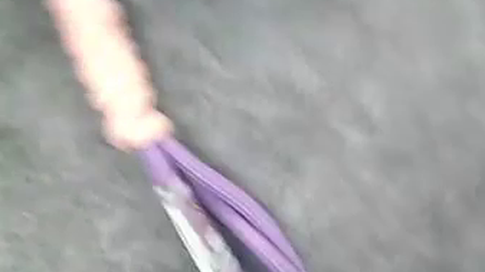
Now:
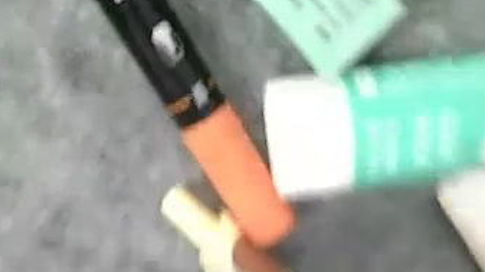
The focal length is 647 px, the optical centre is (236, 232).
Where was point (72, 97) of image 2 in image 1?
out of view
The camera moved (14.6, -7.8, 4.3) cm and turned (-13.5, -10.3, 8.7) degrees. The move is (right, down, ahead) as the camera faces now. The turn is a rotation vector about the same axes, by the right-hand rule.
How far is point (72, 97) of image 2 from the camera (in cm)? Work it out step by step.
Match in image 1: out of view, so can't triangulate
Estimated depth ≈ 12.4 cm
